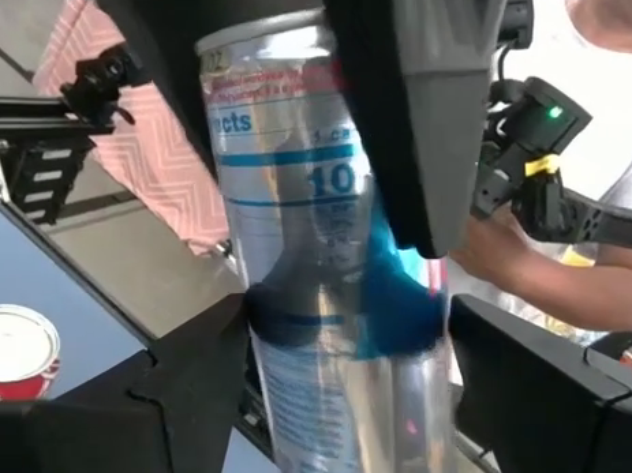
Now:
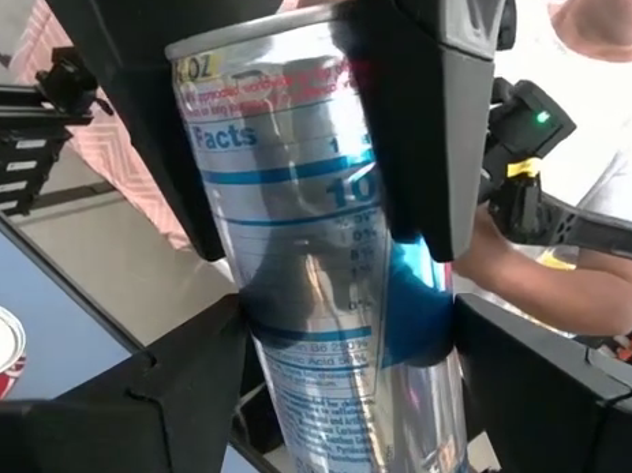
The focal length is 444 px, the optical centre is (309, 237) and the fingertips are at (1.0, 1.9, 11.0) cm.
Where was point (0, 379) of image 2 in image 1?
[36, 381]
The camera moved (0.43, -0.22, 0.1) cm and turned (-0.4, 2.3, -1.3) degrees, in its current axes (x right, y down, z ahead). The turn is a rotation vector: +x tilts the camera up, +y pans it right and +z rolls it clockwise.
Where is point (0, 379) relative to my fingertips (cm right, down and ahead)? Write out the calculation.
In image 1: (36, 381)
Lens distortion: small
With the camera's turn undone = (36, 381) rotated by (0.4, -2.3, 1.3) degrees = (8, 375)
Shift in x = 8 - 0 = 8 px, too small to triangulate
Depth by eye ≈ 25.1 cm
Right of the camera ≈ -17.7 cm
Down from the camera ≈ 8.2 cm
Offset = (right, down, depth) - fingertips = (-17.7, 8.2, 25.1) - (1.0, 1.9, 11.0) = (-18.7, 6.3, 14.1) cm
Between the fingers? no
